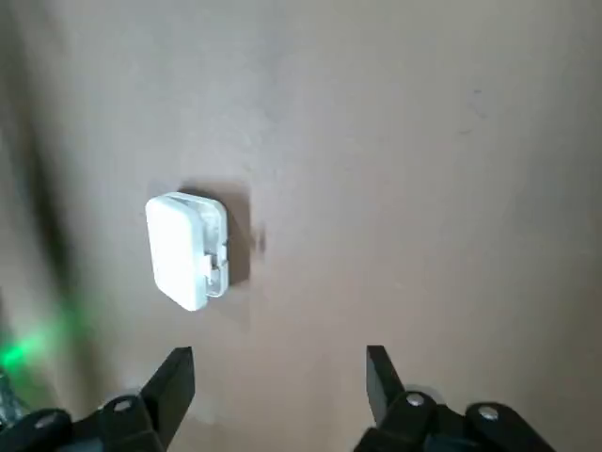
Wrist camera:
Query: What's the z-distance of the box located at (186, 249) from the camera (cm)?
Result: 34.6 cm
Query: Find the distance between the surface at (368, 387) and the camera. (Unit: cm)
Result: 13.9 cm
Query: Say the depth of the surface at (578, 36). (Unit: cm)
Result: 22.1 cm
